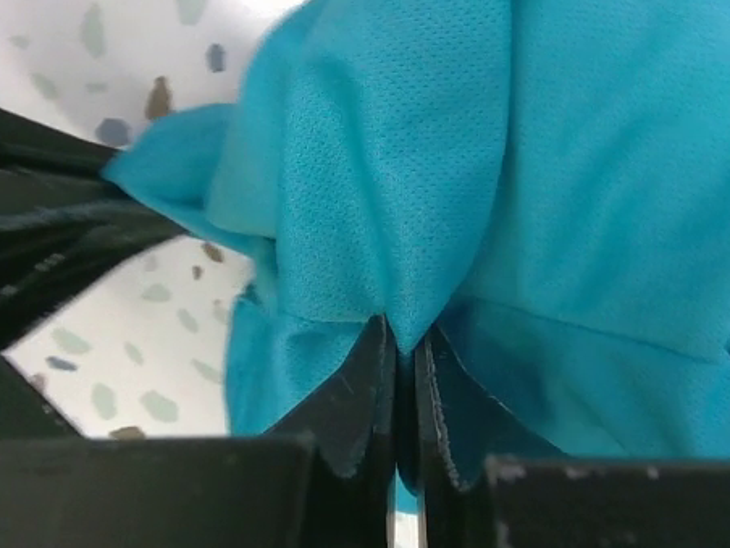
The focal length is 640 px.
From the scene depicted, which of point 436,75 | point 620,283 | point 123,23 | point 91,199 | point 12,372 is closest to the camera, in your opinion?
point 436,75

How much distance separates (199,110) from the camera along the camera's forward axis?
0.187m

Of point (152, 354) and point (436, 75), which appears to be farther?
point (152, 354)

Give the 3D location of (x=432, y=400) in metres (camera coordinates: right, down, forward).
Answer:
(0.010, 0.018, 0.093)

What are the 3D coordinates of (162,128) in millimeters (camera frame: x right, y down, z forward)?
(-58, -42, 185)

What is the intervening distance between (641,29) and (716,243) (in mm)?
48

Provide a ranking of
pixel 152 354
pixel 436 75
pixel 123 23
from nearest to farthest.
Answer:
pixel 436 75, pixel 123 23, pixel 152 354

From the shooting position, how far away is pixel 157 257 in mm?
265

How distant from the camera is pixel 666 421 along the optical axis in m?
0.139

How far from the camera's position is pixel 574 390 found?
0.146m

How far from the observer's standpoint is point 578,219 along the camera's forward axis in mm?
136

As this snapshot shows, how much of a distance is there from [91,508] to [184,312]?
9.58 inches

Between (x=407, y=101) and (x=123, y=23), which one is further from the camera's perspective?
(x=123, y=23)

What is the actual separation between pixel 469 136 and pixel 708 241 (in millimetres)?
59

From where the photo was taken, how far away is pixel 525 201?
137 millimetres

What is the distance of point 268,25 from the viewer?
216 mm

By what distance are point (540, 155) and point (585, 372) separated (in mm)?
51

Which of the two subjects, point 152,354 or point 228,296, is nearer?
point 228,296

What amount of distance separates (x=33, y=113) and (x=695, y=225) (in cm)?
25.0

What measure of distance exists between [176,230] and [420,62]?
0.112 meters

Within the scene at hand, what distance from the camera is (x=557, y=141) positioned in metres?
0.133

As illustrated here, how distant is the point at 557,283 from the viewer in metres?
0.141

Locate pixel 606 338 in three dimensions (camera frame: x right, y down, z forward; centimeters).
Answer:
(5.6, 1.5, 14.4)
